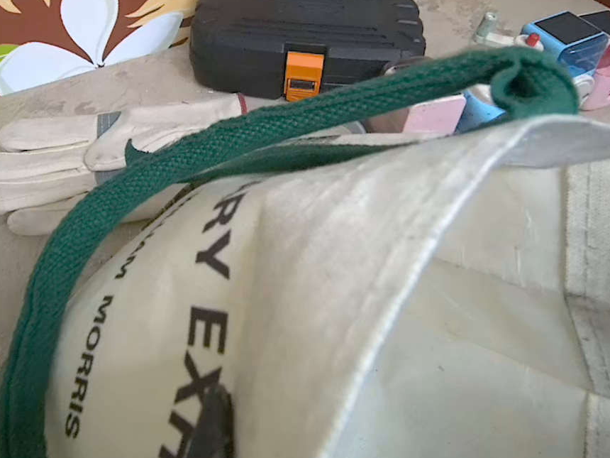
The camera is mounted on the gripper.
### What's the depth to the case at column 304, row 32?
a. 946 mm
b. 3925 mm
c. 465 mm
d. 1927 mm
c

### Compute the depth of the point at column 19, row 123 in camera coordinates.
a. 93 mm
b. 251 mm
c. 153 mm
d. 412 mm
d

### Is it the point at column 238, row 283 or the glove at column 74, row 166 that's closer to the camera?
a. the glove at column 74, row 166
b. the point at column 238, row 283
b

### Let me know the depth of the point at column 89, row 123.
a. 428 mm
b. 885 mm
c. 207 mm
a

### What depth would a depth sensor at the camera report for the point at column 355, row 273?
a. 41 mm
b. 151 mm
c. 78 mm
c

